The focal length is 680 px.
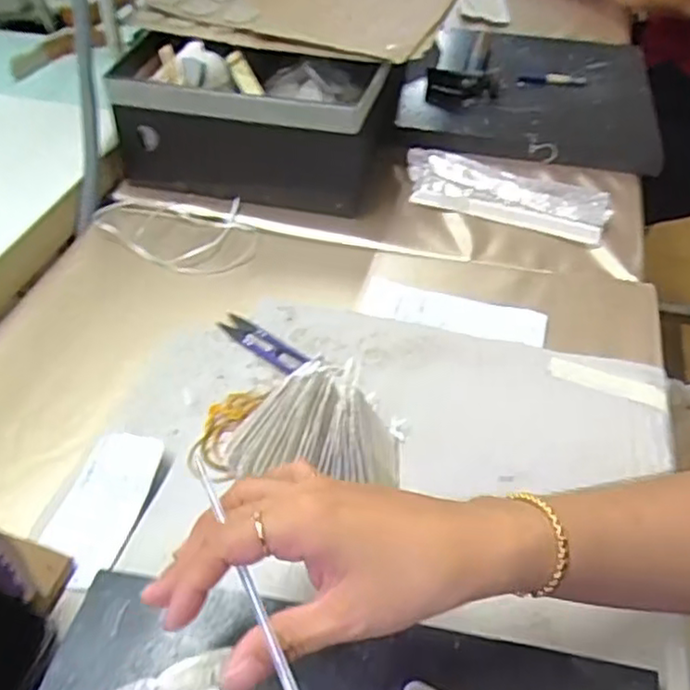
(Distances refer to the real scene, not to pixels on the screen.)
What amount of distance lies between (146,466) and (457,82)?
0.585 m

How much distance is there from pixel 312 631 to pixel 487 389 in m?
0.284

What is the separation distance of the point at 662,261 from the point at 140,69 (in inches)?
56.97

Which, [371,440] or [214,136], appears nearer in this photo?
[371,440]

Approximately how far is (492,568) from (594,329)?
34.3 cm

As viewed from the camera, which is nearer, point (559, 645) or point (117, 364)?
point (559, 645)

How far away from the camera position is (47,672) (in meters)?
0.347

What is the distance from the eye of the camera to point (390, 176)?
703mm

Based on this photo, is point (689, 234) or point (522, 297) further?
point (689, 234)

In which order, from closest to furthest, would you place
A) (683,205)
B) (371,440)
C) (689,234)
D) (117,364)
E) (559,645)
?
(559,645)
(371,440)
(117,364)
(683,205)
(689,234)

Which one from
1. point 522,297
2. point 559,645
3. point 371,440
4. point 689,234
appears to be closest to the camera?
point 559,645

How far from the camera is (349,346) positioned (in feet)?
1.773

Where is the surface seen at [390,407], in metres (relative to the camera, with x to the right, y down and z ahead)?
(0.034, 0.046, 0.502)

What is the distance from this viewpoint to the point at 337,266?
625 millimetres

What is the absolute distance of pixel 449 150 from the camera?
0.722m

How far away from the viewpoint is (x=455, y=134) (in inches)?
29.78

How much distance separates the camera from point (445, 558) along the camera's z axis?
0.926 ft

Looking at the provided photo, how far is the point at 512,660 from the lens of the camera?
0.350 metres

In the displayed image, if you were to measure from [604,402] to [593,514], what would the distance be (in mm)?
202

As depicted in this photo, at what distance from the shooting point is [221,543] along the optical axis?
279 millimetres

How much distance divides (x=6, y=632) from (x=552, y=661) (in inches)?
11.80

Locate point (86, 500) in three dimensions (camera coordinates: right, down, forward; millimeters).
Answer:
(-167, 100, 438)

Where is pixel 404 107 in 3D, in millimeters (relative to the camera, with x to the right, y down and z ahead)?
(69, -275, 785)
